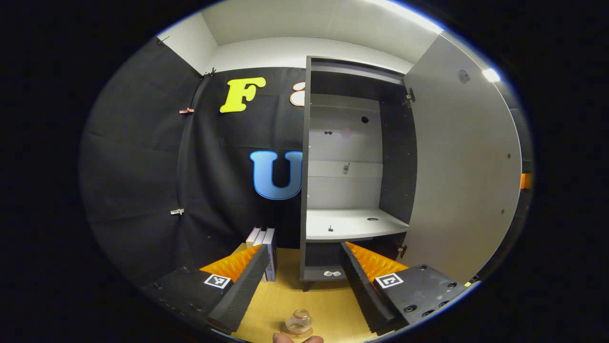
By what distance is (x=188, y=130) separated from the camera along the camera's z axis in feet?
2.375

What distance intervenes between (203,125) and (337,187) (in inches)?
34.63

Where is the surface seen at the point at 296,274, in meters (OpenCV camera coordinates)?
(-0.031, 0.541, 0.574)

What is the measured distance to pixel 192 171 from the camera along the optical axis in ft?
2.499

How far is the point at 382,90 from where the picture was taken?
1.593ft

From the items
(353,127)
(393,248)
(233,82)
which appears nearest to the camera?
(393,248)

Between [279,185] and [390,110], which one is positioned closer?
[390,110]

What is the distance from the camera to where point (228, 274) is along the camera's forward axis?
0.080 metres

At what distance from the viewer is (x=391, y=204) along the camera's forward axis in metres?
0.547

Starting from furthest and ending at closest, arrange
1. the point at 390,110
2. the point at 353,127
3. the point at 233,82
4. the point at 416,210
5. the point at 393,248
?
the point at 233,82 > the point at 353,127 > the point at 390,110 > the point at 393,248 > the point at 416,210

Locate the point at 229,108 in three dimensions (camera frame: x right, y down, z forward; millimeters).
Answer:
(-457, -455, 789)

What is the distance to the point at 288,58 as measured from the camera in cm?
84.7

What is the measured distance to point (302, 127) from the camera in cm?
83.3

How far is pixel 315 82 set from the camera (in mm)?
493

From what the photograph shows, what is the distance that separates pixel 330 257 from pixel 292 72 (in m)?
1.253

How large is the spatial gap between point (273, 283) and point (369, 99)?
1.091m

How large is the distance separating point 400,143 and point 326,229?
45.2 centimetres

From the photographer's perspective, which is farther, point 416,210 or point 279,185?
point 279,185

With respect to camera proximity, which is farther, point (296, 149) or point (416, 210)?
point (296, 149)

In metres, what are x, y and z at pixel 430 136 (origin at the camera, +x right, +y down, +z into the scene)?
(0.364, -0.119, 0.308)

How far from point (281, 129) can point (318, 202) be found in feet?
1.634

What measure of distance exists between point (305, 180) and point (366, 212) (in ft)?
1.291

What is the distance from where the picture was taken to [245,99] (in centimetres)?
80.1
